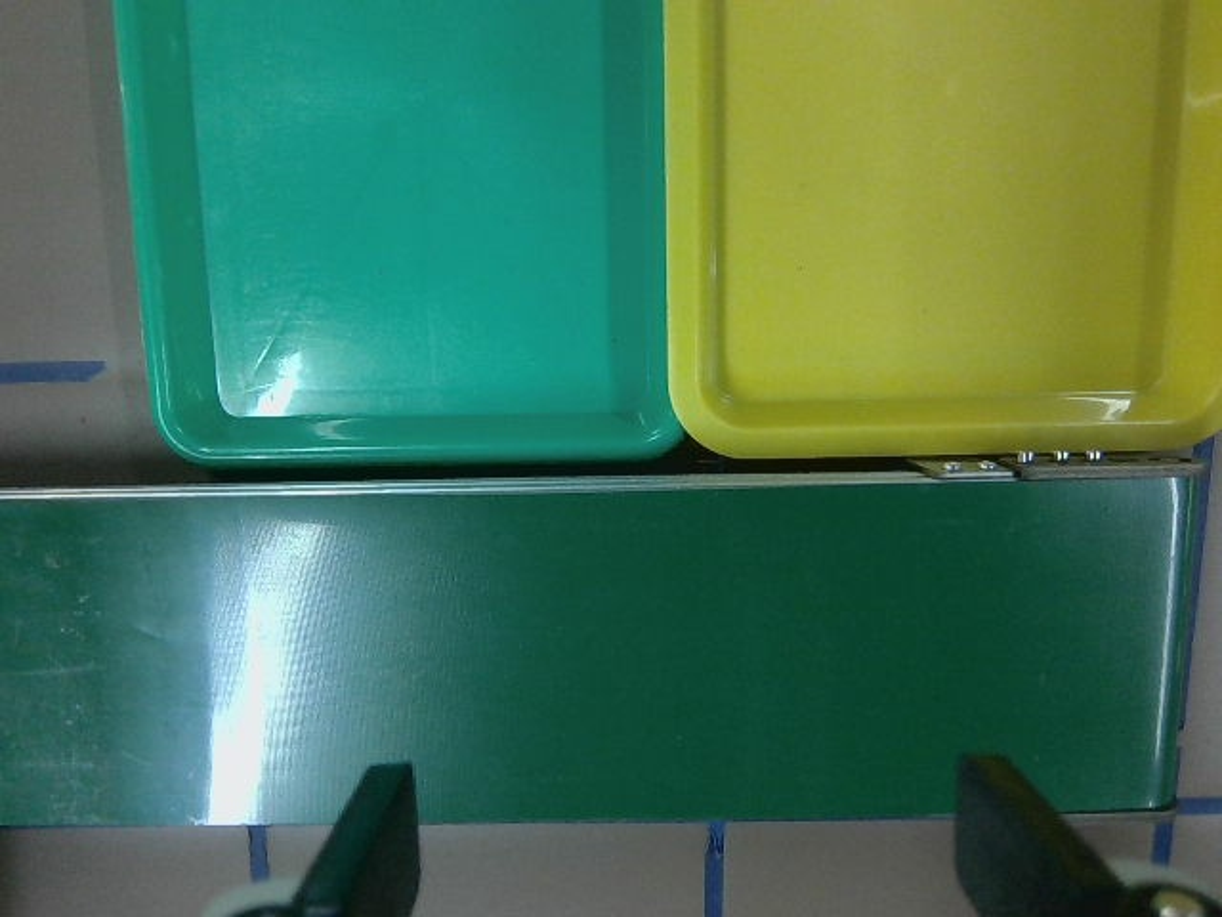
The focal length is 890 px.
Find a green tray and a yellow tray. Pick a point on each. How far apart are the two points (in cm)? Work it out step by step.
Green tray: at (396, 201), depth ~ 41.7 cm
Yellow tray: at (944, 205), depth ~ 41.5 cm
Gap in the image plane ~ 25.7 cm
Depth gap = 41.7 - 41.5 = 0.2 cm
Straight-line distance = sqrt(gap in the image plane**2 + depth gap**2) = sqrt(25.7**2 + 0.2**2) = 25.7 cm
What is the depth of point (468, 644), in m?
0.382
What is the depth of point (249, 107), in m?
0.411
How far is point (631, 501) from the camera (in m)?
0.370
